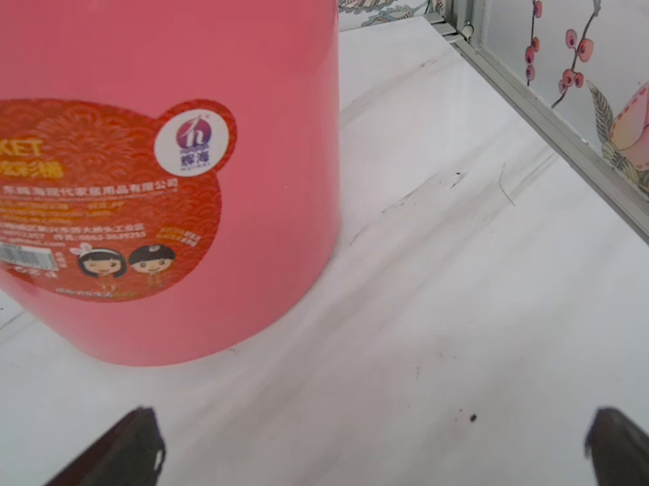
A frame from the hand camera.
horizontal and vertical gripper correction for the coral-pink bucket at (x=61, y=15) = 6.8 cm to the left and 7.7 cm up
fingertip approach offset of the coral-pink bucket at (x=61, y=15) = 3.8 cm
